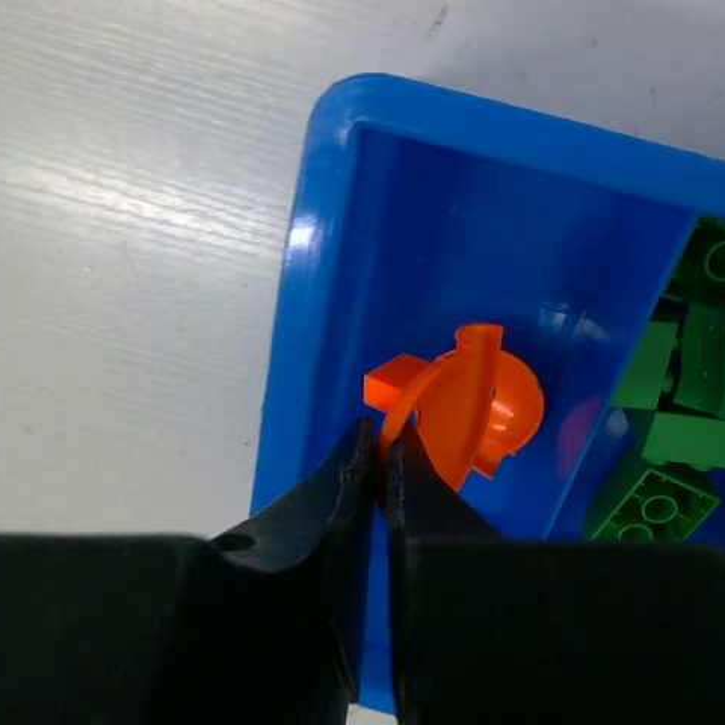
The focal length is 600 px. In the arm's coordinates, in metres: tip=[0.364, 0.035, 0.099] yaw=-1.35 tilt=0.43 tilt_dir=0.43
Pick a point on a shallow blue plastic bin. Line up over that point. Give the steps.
Shallow blue plastic bin: pixel (450, 210)
Where the gripper would land: (415, 308)
Gap right in the picture ≈ 0.013 m
Gap up in the picture ≈ 0.038 m
Picture right, in the arm's axes = (cos(yaw), sin(yaw)) = (cos(-1.35), sin(-1.35)) = (0.219, -0.976)
Picture up, in the arm's axes = (-sin(yaw), cos(yaw)) = (0.976, 0.219)
Move = gap right * picture right + gap up * picture up = 0.013 * (0.219, -0.976) + 0.038 * (0.976, 0.219) = (0.040, -0.004) m
New position = tip + move = (0.364, 0.035) + (0.040, -0.004) = (0.404, 0.031) m
Length of the move = sqrt(0.040^2 + (-0.004)^2) = 0.040 m
Lined up to begin with (within 0.02 m)? 0.040 >= 0.02, so no
